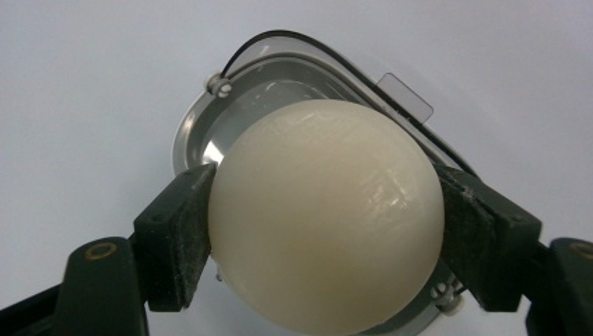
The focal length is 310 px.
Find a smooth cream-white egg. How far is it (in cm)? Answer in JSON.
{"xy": [326, 216], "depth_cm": 7.5}
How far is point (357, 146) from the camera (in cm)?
7.6
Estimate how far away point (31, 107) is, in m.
0.199
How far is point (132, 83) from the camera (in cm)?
18.9
